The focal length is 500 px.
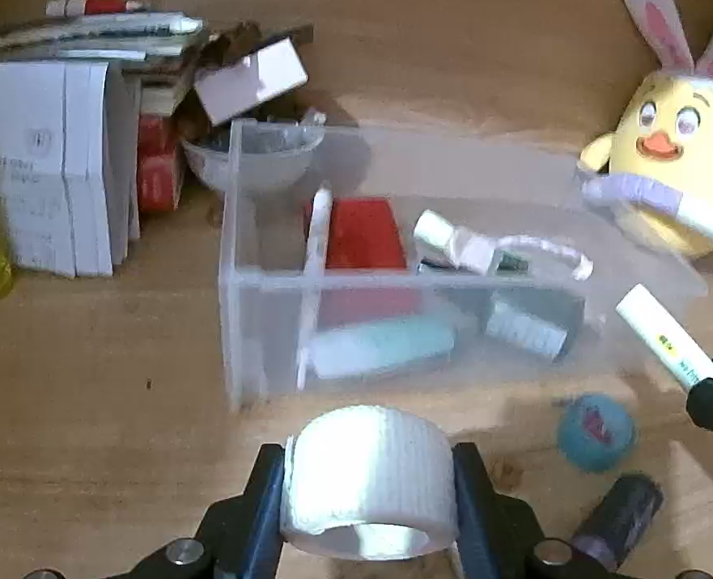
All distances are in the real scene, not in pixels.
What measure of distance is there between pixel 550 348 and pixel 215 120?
0.834 feet

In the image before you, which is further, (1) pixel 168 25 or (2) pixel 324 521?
(1) pixel 168 25

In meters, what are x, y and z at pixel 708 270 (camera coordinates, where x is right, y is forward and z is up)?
(0.356, 0.414, 0.027)

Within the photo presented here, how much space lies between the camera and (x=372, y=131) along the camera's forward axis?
0.311 m

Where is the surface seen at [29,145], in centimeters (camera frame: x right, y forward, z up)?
(-17.9, 22.2, 8.3)

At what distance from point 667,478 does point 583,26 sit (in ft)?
1.293

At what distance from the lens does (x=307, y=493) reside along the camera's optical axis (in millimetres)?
95

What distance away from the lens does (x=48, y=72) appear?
7.90 inches

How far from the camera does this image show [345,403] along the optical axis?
0.234 meters

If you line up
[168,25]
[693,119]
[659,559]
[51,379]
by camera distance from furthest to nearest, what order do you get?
[693,119]
[168,25]
[51,379]
[659,559]

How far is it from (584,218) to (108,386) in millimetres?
334

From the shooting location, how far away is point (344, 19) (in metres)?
0.362

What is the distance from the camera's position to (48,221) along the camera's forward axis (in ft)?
0.824

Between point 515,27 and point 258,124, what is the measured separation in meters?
0.256

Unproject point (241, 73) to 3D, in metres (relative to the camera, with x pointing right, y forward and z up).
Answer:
(-0.077, 0.307, 0.147)

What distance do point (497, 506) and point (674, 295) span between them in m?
0.203

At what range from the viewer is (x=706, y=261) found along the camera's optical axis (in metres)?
0.426

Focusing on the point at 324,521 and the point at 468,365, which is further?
the point at 468,365

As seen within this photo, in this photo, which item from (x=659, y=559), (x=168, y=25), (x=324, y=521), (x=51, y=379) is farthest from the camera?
(x=168, y=25)

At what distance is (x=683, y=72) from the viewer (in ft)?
1.168

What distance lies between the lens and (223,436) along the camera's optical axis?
0.208 metres

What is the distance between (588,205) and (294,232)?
21.6cm

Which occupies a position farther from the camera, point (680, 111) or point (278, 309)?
point (680, 111)
